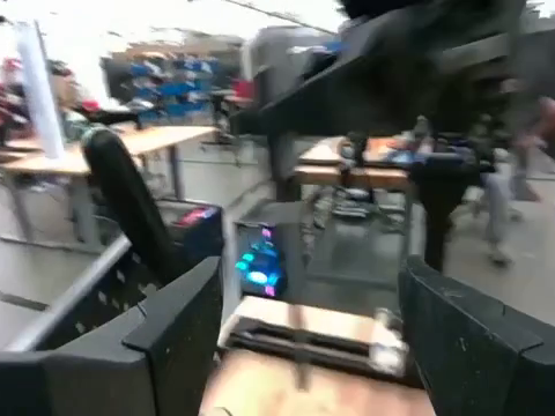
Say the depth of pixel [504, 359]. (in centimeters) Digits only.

6.2

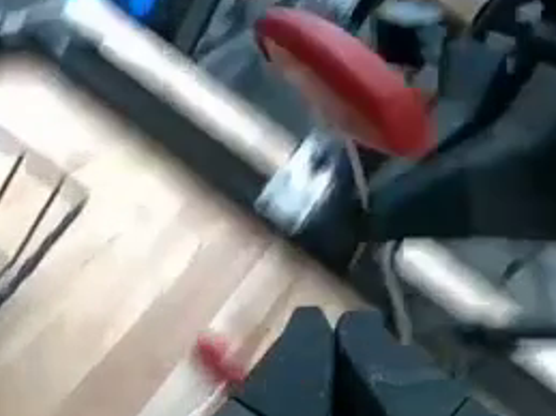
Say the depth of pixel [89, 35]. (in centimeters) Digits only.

76.7

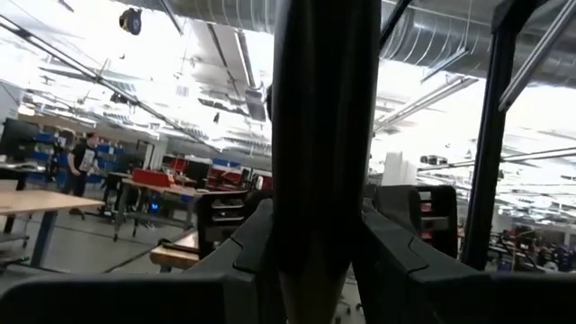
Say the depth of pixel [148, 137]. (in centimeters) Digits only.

536.3

